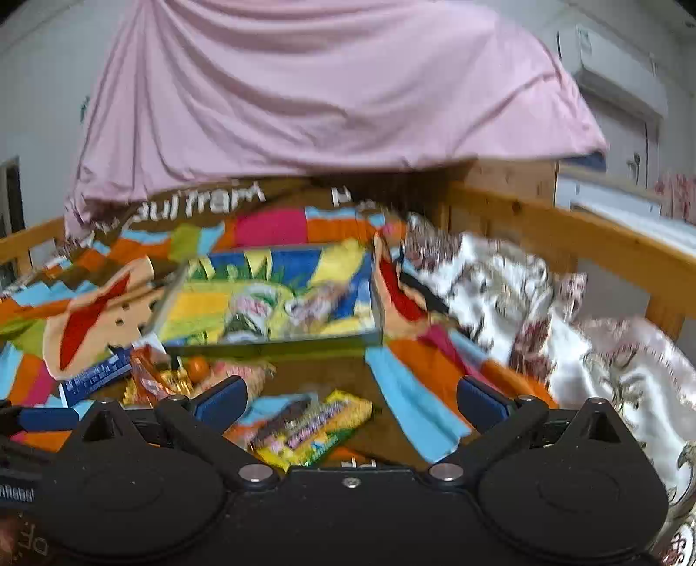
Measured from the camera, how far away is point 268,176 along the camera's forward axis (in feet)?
2.368

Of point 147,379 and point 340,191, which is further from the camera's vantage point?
point 340,191

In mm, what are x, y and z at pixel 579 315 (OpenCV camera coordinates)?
(256, 17, 302)

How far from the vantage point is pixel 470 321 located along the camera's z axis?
1.255ft

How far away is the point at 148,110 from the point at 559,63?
1.205 m

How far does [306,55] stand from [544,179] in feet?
2.068

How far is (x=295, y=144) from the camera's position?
0.700 meters

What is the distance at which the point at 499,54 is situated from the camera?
21.60 inches

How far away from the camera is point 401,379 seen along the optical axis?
33.3 centimetres

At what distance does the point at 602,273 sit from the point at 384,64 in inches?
24.80

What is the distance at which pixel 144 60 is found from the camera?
27.15 inches

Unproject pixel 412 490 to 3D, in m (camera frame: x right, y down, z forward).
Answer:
(0.011, 0.035, 0.052)

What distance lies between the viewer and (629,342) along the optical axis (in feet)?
0.703

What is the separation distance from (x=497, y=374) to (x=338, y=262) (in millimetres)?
388

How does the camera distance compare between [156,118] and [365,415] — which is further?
[156,118]

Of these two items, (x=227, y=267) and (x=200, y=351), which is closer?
(x=200, y=351)

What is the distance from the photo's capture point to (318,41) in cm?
61.6

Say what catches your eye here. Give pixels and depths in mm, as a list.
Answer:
- yellow packet (313, 425): 271 mm
- wooden rail (565, 235): 359 mm
- orange ball (198, 368): 356 mm
- white patterned blanket (521, 296): 372 mm
- tray (278, 342): 393 mm
